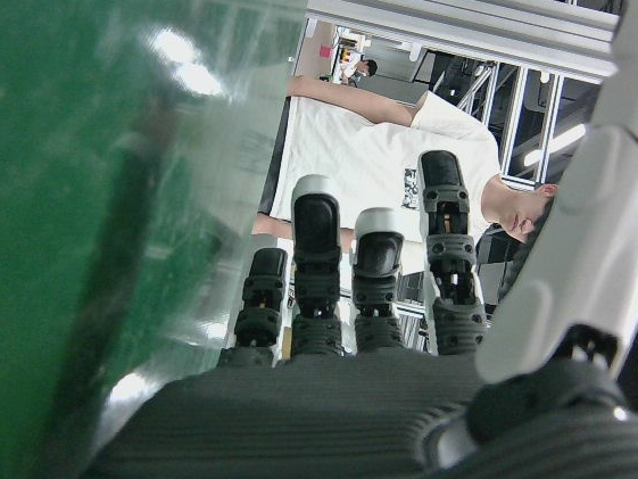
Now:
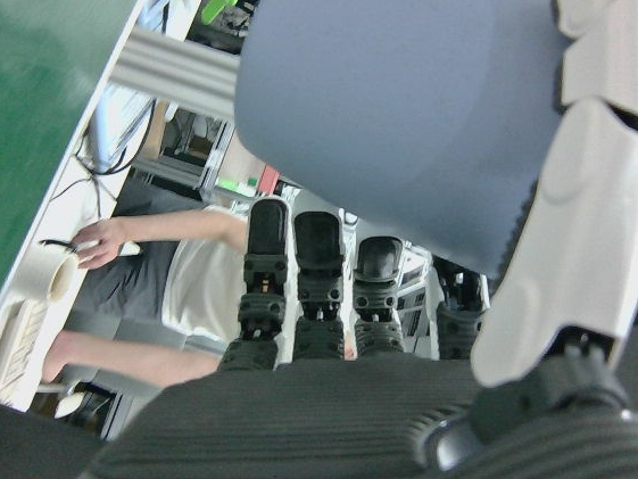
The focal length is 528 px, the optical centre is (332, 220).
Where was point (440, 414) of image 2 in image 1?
on the gripper
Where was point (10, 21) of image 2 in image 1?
out of view
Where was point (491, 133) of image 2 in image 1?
out of view
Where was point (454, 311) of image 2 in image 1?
moved
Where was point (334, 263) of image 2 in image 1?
moved
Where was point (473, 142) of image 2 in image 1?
out of view
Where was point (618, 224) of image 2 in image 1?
moved
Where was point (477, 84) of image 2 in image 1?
out of view
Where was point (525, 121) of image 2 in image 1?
out of view
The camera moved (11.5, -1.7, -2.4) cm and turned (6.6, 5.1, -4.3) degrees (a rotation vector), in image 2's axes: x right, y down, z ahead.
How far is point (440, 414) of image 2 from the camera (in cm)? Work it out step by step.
Match in image 1: it moves with the camera, so can't triangulate
Estimated depth ≈ 10.3 cm
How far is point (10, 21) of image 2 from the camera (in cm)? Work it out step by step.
Match in image 1: out of view, so can't triangulate
Estimated depth ≈ 23.9 cm
